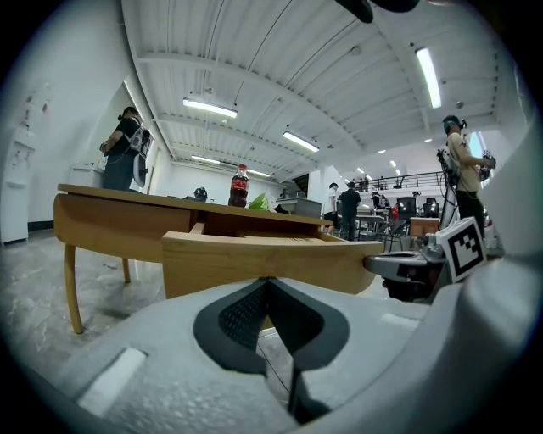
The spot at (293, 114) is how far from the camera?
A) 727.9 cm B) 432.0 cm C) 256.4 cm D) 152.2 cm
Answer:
C
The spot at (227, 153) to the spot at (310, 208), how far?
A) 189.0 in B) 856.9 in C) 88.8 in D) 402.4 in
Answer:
A
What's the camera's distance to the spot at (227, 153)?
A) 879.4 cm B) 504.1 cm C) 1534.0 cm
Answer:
B
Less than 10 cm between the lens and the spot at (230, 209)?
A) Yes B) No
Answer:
B
